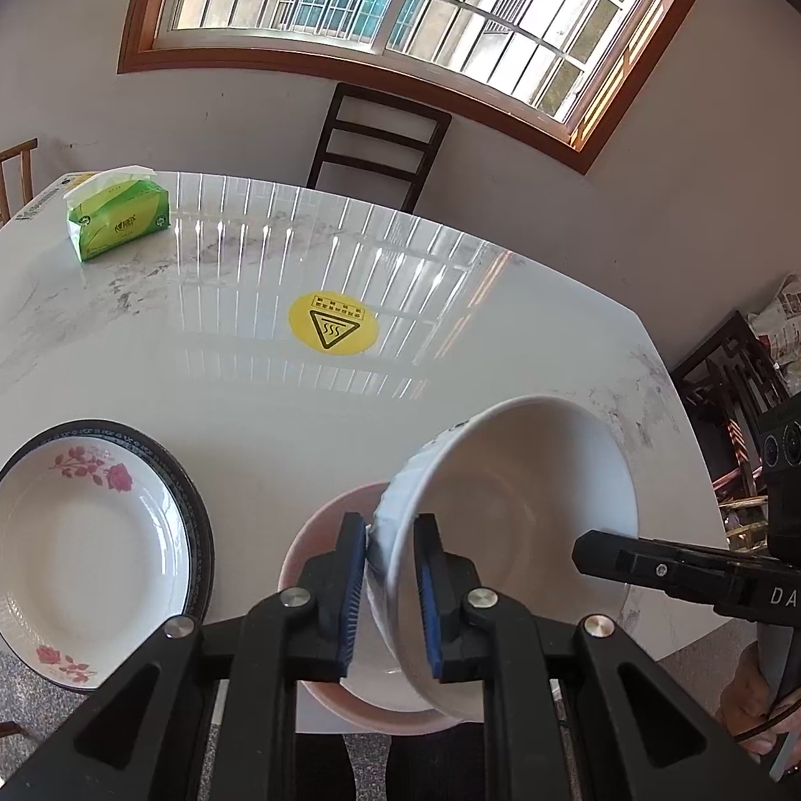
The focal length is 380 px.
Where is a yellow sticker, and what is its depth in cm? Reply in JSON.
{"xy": [338, 323], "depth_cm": 40.5}
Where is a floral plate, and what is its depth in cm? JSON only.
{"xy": [96, 537], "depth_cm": 20.3}
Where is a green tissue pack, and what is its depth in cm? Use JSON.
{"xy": [116, 206], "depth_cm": 32.4}
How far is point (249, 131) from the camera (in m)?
0.832
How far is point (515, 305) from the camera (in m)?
0.553
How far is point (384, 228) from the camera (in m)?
0.557
